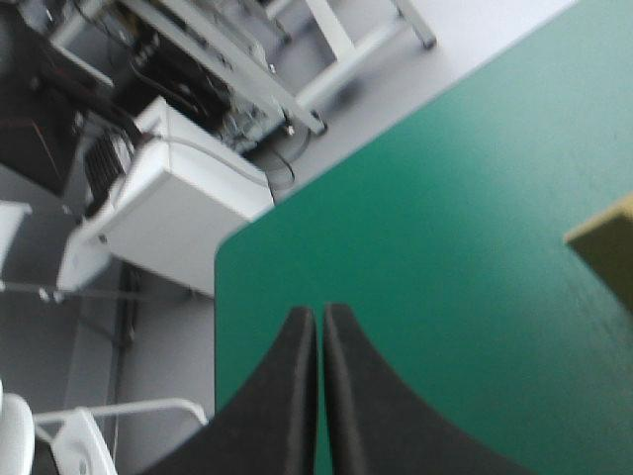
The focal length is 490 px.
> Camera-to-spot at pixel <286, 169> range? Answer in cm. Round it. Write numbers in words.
One hundred seventy-one centimetres.
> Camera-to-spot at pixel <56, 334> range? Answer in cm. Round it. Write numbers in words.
Two hundred one centimetres.
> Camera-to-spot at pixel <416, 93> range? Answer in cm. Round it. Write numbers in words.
One hundred forty-eight centimetres.
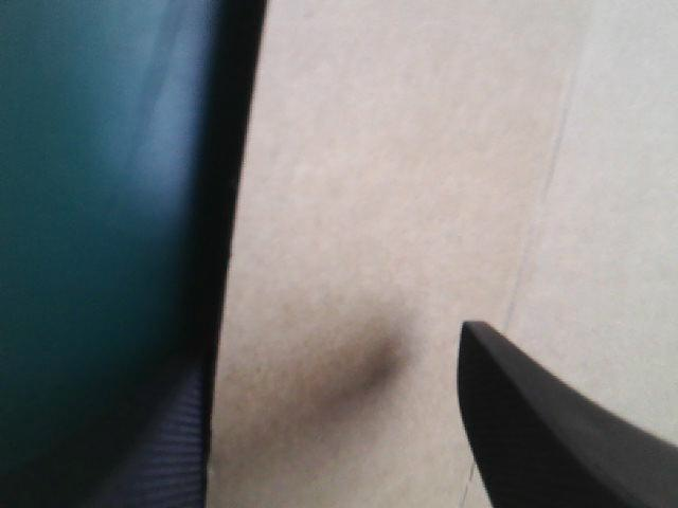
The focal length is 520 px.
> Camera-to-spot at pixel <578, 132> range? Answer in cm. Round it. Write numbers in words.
Fourteen centimetres.
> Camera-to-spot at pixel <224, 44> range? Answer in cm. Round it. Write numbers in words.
Nine centimetres.
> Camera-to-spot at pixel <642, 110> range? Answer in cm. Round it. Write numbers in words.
Fifteen centimetres.
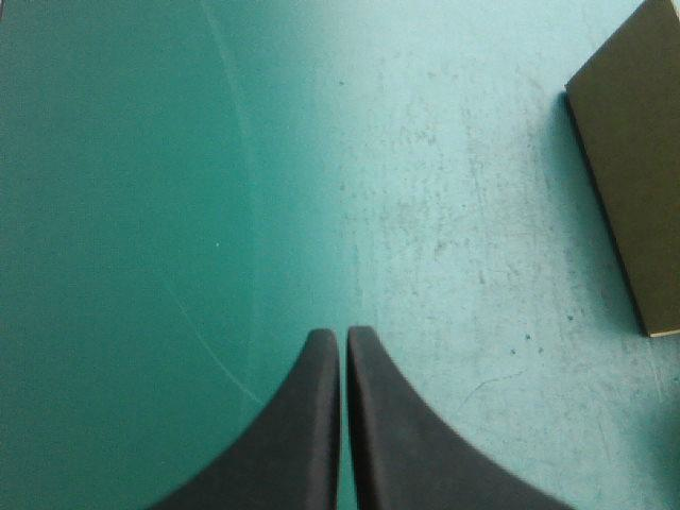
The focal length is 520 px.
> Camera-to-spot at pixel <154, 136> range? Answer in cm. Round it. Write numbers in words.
Thirty-six centimetres.
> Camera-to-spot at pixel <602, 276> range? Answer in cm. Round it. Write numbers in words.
Thirty-three centimetres.
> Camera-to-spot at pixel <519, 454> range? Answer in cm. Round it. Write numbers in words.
Thirty-one centimetres.
